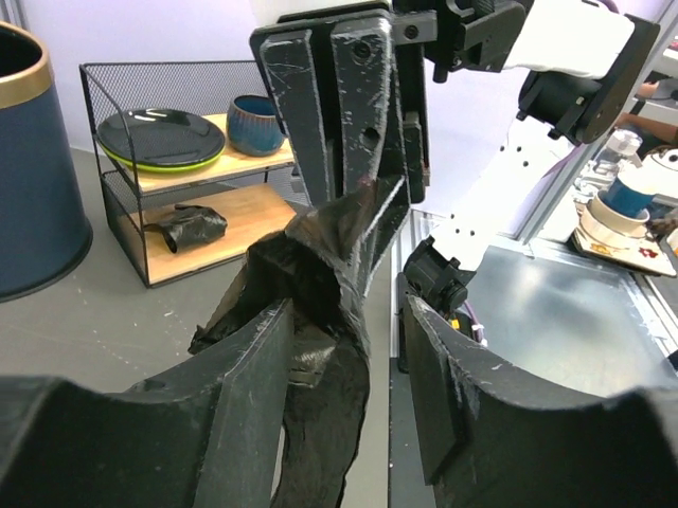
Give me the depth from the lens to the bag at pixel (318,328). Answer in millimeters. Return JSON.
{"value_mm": 169}
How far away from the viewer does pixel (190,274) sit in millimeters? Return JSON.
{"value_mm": 615}
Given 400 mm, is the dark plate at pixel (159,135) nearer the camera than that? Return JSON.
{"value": false}
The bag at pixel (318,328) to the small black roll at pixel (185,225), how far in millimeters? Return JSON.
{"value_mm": 496}
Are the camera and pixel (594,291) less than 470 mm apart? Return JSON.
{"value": false}
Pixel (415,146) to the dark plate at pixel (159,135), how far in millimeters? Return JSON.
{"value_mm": 423}
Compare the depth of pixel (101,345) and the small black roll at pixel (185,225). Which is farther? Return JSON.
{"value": "small black roll at pixel (185,225)"}
